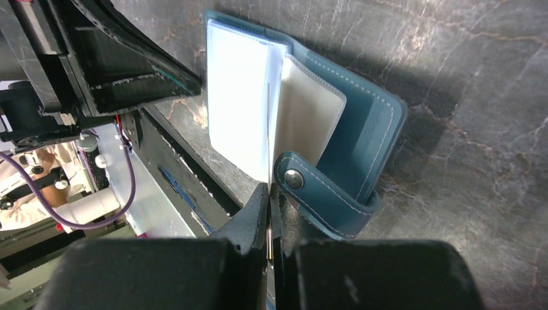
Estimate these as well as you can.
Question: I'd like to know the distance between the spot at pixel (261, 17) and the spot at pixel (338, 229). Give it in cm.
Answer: ~12.7 centimetres

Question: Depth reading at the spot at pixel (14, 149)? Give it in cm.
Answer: ~38.7 centimetres

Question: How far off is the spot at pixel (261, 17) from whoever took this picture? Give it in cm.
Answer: ~16.4 centimetres

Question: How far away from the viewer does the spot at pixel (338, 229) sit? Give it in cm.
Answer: ~11.8 centimetres

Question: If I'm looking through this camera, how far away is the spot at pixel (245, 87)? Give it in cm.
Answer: ~17.3 centimetres

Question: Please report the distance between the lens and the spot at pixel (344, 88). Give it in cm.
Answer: ~12.6 centimetres

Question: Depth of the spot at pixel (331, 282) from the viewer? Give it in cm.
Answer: ~3.1 centimetres

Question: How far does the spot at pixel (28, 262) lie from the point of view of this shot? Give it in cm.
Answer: ~445.9 centimetres

